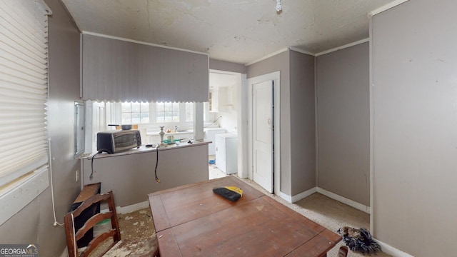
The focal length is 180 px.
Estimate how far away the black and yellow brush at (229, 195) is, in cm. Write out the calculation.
Edges: (213, 188), (240, 198)
Actual size across the line of sight ≈ 22.7 cm
Size in the image = √((240 − 213)² + (198 − 188)²) = 29 px
Depth = focal length × actual size ÷ size in the image = 180 × 22.7 ÷ 29 = 140.9 cm
